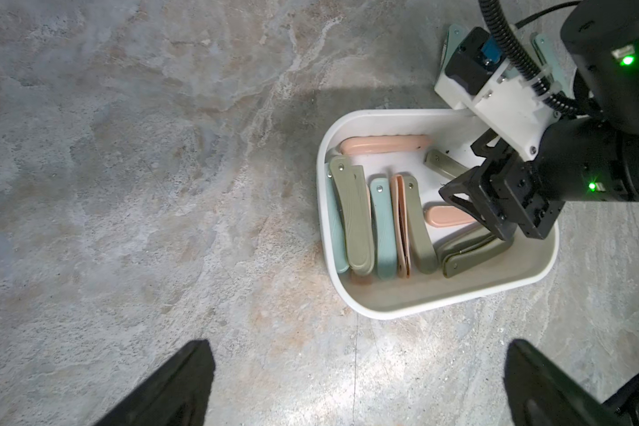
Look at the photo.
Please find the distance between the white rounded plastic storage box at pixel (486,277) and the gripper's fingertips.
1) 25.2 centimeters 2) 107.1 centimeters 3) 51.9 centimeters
1
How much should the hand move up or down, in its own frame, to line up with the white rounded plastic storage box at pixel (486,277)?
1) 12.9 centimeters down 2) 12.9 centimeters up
1
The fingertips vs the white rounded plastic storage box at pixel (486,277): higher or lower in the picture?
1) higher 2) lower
2
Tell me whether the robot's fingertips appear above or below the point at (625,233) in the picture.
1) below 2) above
1
